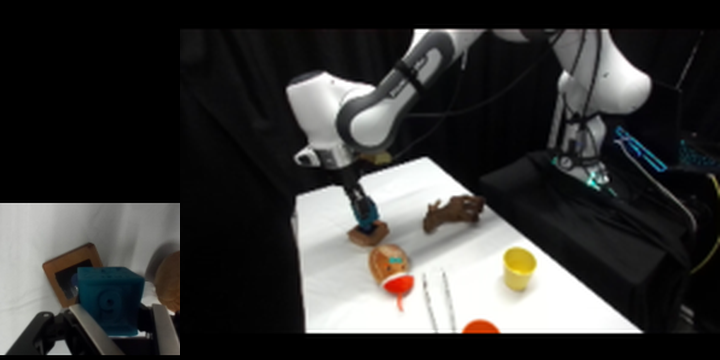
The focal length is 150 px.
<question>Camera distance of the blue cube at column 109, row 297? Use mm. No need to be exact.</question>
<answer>Approx. 125mm.</answer>
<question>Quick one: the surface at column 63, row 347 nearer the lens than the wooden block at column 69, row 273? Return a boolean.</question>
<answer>False</answer>
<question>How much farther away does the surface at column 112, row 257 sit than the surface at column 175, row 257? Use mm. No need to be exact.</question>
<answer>Approx. 39mm.</answer>
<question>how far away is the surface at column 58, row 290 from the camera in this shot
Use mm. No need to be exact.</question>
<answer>Approx. 233mm.</answer>
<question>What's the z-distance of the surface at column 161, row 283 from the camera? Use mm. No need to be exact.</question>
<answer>Approx. 236mm.</answer>
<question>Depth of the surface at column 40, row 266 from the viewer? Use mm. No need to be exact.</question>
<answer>Approx. 259mm.</answer>
